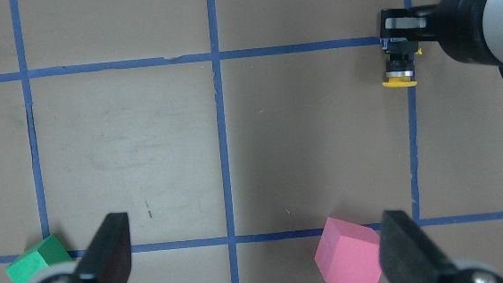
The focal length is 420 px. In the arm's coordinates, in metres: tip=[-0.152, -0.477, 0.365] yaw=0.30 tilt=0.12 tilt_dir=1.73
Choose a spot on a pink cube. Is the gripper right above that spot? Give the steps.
Pink cube: pixel (347, 253)
Going straight down, the gripper lands at: (236, 123)
Offset right in the image ≈ 0.122 m
Offset up in the image ≈ -0.141 m
Image right, in the arm's axes = (cos(yaw), sin(yaw)) = (cos(0.30), sin(0.30)) = (0.955, 0.296)
Image up, in the arm's axes = (-sin(yaw), cos(yaw)) = (-0.296, 0.955)
Move = offset right × image right + offset up × image up = 0.122 × (0.955, 0.296) + (-0.141) × (-0.296, 0.955) = (0.158, -0.099) m
Goal = tip + move = (-0.152, -0.477) + (0.158, -0.099) = (0.006, -0.576) m
Distance to move = √(0.158² + (-0.099)²) = 0.186 m
Lined up (within 0.02 m)? 0.186 ≥ 0.02, so no
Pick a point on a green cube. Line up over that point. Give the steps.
Green cube: pixel (48, 253)
Going straight down, the gripper lands at: (236, 123)
Offset right in the image ≈ -0.230 m
Offset up in the image ≈ -0.152 m
Image right, in the arm's axes = (cos(yaw), sin(yaw)) = (cos(0.30), sin(0.30)) = (0.955, 0.296)
Image up, in the arm's axes = (-sin(yaw), cos(yaw)) = (-0.296, 0.955)
Move = offset right × image right + offset up × image up = -0.230 × (0.955, 0.296) + (-0.152) × (-0.296, 0.955) = (-0.175, -0.213) m
Goal = tip + move = (-0.152, -0.477) + (-0.175, -0.213) = (-0.327, -0.690) m
Distance to move = √((-0.175)² + (-0.213)²) = 0.276 m
Lined up already (within 0.02 m)? 0.276 ≥ 0.02, so no
